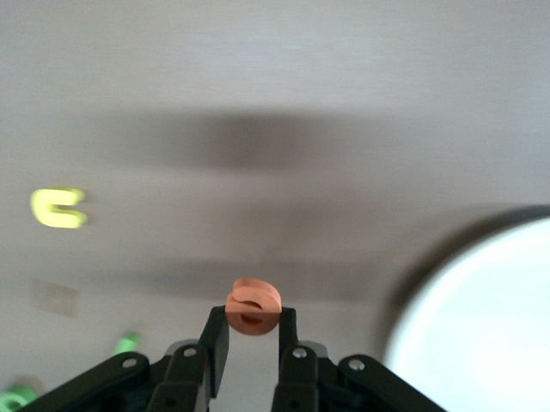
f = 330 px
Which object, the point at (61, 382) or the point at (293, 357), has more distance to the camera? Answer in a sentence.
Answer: Comparing the point at (293, 357) and the point at (61, 382), the more distant object is the point at (61, 382).
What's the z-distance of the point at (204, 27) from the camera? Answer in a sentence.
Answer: The camera is separated from the point at (204, 27) by 16.9 cm.
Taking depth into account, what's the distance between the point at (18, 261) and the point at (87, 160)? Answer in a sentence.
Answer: The distance of the point at (18, 261) from the point at (87, 160) is about 8.6 cm.
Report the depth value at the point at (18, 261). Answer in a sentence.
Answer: The range from the camera to the point at (18, 261) is 21.2 cm.
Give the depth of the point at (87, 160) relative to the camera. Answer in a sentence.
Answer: The point at (87, 160) has a depth from the camera of 19.1 cm.
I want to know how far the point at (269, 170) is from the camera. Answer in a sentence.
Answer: The point at (269, 170) lies at roughly 19.1 cm from the camera.
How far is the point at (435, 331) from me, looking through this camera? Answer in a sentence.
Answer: In this image, the depth of the point at (435, 331) is roughly 21.2 cm.
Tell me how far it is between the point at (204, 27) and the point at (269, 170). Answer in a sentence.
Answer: The real-world distance between the point at (204, 27) and the point at (269, 170) is approximately 8.1 cm.
